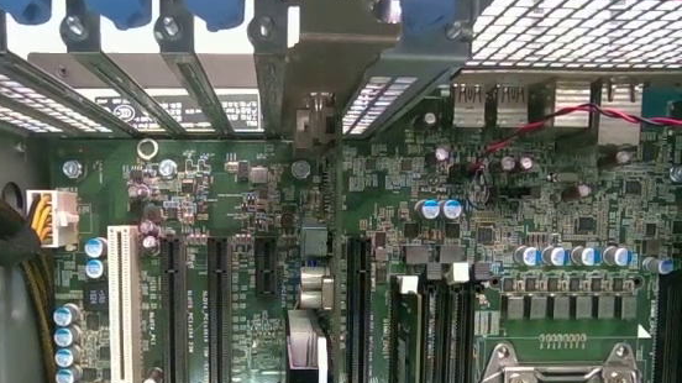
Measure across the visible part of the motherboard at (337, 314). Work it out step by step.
Real size ≈ 26.8 cm
Edges: (68, 309), (656, 322)
Size in pixels = √((656 - 68)² + (322 - 309)²) = 588 px
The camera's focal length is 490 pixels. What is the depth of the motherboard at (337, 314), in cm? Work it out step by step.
Depth = focal length × real size / size in pixels = 490 × 26.8 / 588 = 22.3 cm
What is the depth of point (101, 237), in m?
0.215
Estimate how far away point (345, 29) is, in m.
0.099
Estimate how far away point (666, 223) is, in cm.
21.9
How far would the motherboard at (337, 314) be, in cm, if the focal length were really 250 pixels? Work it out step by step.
Depth = focal length × real size / size in pixels = 250 × 26.8 / 588 = 11.4 cm
